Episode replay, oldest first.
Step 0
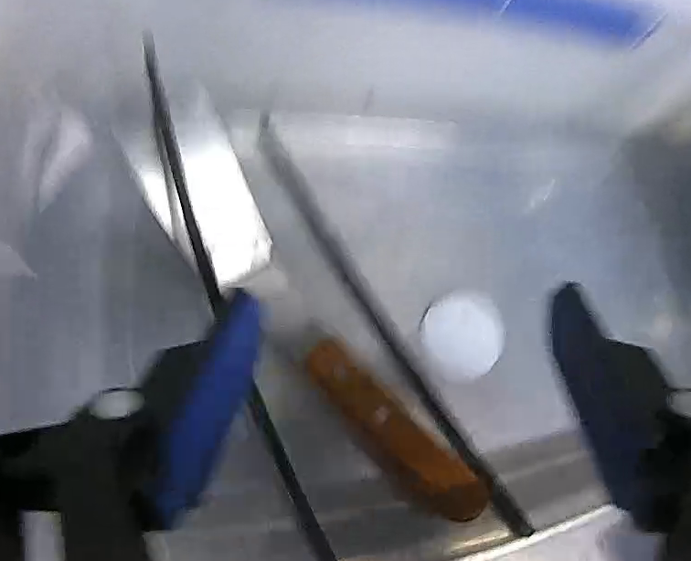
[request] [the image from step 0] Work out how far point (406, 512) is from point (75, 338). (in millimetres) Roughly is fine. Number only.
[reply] 183
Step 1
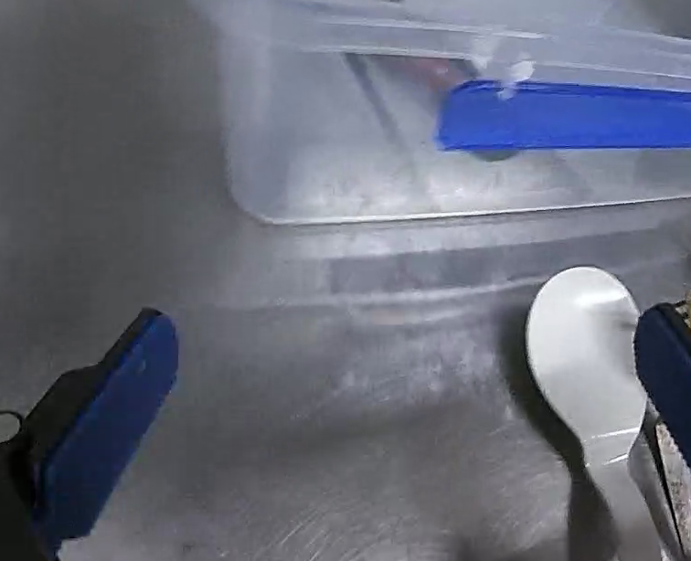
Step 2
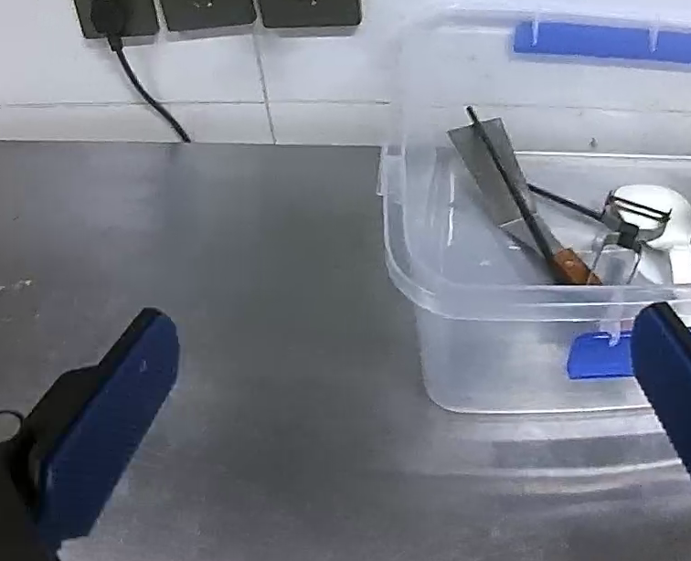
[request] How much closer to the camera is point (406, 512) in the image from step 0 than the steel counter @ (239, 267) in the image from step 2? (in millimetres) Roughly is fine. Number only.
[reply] 167
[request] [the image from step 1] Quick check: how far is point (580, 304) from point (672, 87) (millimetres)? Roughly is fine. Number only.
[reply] 127
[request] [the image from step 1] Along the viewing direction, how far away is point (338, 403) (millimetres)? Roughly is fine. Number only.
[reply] 243
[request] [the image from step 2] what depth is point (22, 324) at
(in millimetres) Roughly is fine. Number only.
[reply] 407
